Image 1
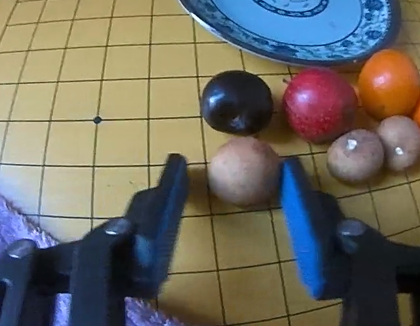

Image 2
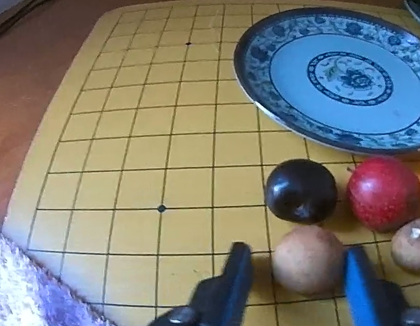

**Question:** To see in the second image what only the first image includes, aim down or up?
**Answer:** down

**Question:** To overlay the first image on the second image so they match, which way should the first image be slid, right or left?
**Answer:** right

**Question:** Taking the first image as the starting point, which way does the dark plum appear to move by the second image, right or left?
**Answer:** right

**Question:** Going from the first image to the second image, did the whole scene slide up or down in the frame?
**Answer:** down

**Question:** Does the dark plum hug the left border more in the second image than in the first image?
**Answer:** no

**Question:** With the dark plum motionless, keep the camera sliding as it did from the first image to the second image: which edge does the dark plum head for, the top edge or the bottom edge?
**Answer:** the bottom edge

